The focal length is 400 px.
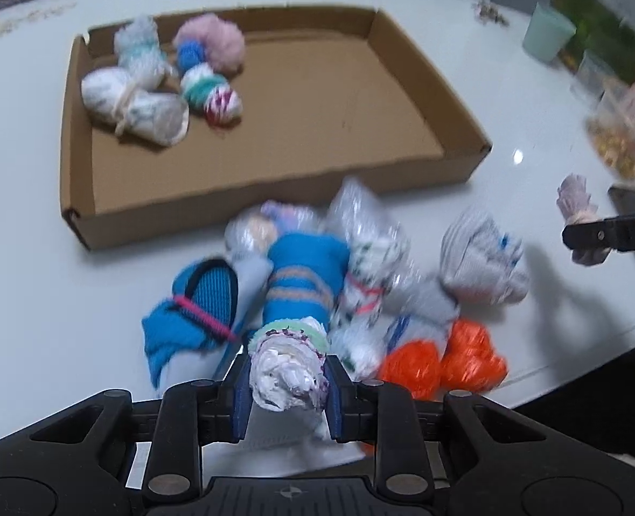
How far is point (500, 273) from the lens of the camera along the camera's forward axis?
23.3 cm

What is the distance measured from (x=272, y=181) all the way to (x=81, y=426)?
190 millimetres

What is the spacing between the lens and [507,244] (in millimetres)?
241

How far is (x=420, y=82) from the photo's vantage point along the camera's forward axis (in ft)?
1.16

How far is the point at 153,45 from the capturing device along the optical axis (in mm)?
298

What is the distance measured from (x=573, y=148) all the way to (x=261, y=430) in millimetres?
469

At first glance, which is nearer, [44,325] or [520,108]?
[44,325]

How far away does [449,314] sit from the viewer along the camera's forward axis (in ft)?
0.77

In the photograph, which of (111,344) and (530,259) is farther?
(530,259)

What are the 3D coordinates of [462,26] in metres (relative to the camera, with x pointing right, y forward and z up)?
(0.218, 0.512, 0.348)

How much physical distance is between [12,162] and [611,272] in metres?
0.56

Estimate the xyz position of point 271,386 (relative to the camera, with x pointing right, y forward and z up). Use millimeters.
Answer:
(-15, 130, -42)

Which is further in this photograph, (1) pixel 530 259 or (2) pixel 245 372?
(1) pixel 530 259

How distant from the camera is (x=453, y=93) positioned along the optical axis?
322 millimetres

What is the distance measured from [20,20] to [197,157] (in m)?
0.39

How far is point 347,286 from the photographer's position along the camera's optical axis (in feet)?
0.75

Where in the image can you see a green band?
(298, 328)

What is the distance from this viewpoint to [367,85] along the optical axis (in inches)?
14.57

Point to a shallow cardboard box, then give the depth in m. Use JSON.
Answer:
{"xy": [345, 97], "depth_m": 0.355}
